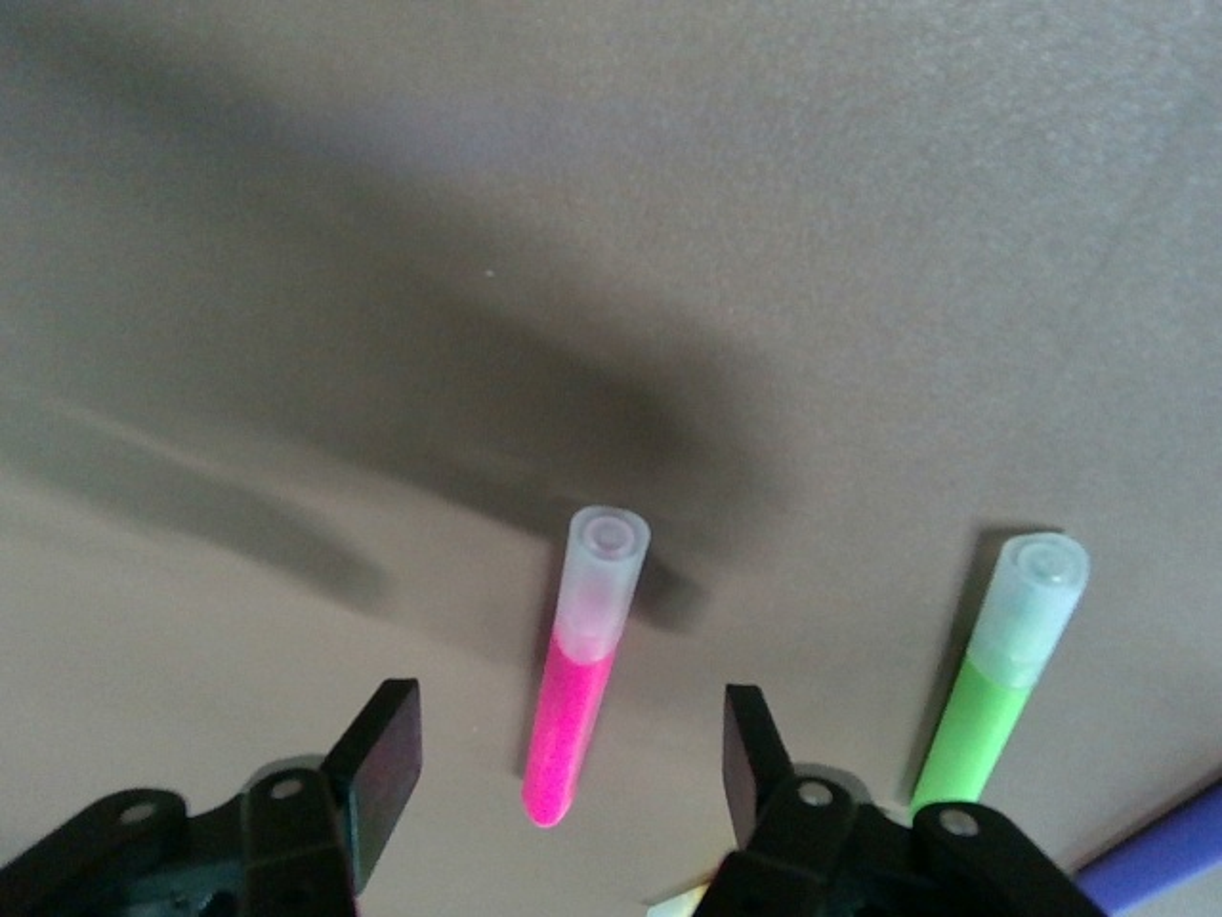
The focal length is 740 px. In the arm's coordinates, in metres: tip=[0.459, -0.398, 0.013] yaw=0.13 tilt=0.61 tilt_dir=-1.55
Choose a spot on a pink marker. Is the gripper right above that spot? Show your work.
Pink marker: at (608, 539)
Going straight down, the gripper lands at: (576, 696)
Offset right in the picture ≈ 0.009 m
Offset up in the picture ≈ 0.050 m
Picture right, in the arm's axes = (cos(yaw), sin(yaw)) = (cos(0.13), sin(0.13)) = (0.992, 0.130)
Picture up, in the arm's axes = (-sin(yaw), cos(yaw)) = (-0.130, 0.992)
Move = offset right × picture right + offset up × picture up = 0.009 × (0.992, 0.130) + 0.050 × (-0.130, 0.992) = (0.002, 0.051) m
Target = tip + move = (0.459, -0.398) + (0.002, 0.051) = (0.461, -0.347) m
Length of the move = √(0.002² + 0.051²) = 0.051 m
Lined up (within 0.02 m)? 0.051 ≥ 0.02, so no
